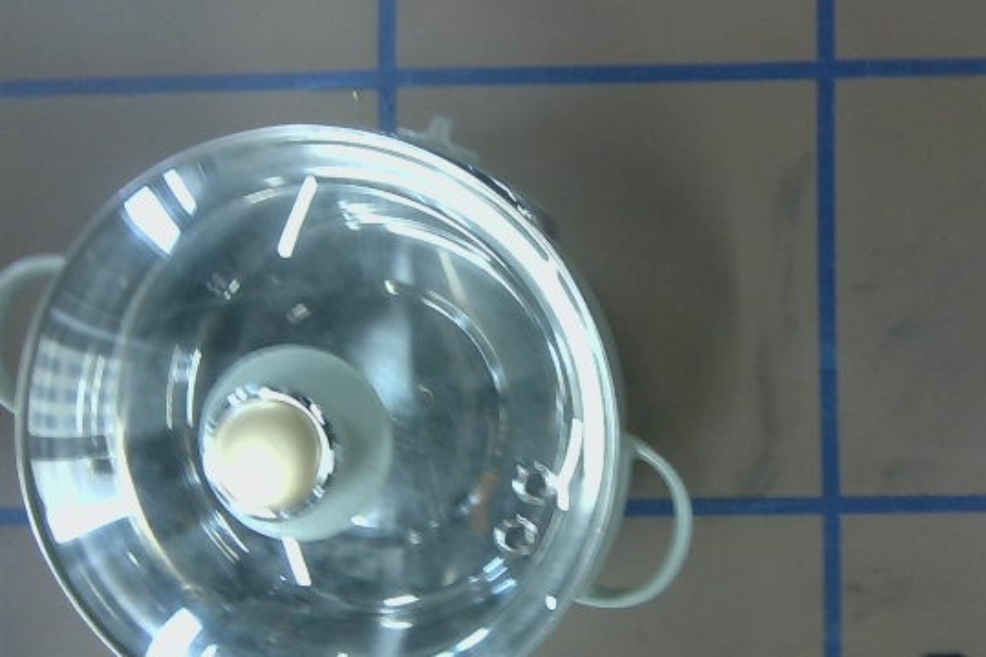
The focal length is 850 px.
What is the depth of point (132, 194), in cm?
34.3
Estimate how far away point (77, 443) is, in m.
0.360
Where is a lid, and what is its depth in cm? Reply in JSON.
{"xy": [322, 429], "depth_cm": 29.4}
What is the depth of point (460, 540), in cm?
40.4
